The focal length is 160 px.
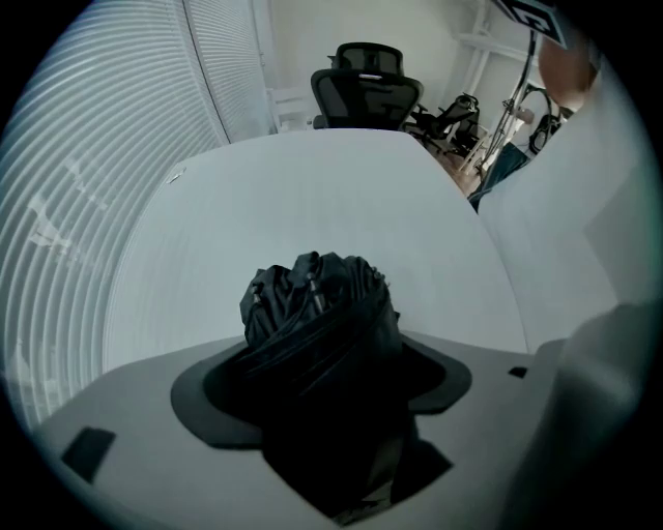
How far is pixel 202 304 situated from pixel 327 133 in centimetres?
37.5

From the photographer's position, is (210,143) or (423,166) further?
(210,143)

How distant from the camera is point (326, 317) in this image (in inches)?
3.35

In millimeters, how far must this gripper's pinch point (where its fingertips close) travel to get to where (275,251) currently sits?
108

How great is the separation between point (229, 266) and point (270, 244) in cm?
5.3

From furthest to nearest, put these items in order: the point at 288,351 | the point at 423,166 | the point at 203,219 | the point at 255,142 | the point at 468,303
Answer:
the point at 255,142, the point at 423,166, the point at 203,219, the point at 468,303, the point at 288,351

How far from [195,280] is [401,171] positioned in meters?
0.323

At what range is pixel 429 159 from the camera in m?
0.234

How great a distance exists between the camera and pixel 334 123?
2.341 feet

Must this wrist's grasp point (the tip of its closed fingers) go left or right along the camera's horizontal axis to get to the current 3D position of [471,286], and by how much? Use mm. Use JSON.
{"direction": "right", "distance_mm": 145}

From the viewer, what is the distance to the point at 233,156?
258 mm

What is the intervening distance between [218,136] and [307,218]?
0.735 meters

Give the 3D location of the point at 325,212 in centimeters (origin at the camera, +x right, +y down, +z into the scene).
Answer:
(-0.7, -6.0, 18.0)

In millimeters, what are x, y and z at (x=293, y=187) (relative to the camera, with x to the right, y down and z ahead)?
(-52, -105, 201)

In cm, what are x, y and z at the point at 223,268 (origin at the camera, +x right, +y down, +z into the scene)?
(-12.0, 0.6, 15.4)

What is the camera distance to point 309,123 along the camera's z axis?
4.274ft

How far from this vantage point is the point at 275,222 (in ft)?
0.581

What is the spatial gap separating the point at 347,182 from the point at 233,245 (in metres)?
0.169

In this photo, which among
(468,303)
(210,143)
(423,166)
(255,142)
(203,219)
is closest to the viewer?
(468,303)

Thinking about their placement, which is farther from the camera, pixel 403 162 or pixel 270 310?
pixel 403 162

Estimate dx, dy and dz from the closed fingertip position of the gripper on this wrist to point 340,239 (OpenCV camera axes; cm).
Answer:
(0.1, -7.9, 5.3)

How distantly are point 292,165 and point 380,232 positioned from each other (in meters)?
0.182

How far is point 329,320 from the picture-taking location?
0.085 m

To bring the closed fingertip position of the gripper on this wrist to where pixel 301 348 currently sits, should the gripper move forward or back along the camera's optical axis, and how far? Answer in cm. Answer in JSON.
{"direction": "back", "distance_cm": 2.9}

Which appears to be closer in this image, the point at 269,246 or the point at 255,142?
the point at 269,246

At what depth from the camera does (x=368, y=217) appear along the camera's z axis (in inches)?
6.87

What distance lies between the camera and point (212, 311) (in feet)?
0.440
